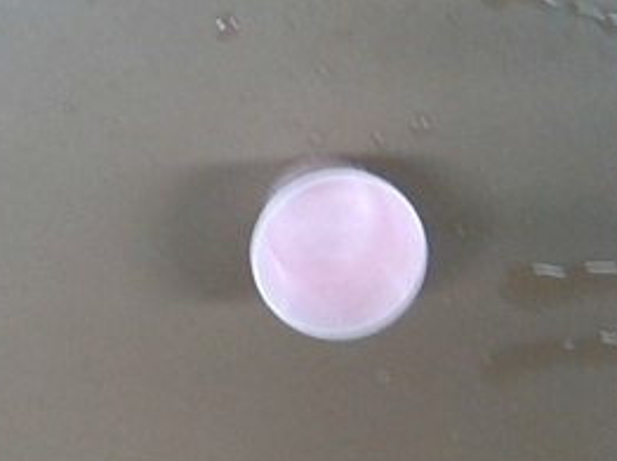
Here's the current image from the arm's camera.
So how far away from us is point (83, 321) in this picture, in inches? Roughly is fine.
19 in
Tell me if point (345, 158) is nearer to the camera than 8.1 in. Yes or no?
no
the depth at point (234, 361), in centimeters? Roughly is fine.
51 cm
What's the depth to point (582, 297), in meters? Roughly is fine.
0.51 m
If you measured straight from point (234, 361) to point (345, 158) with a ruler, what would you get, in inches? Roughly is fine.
5 in
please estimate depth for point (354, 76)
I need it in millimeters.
469 mm
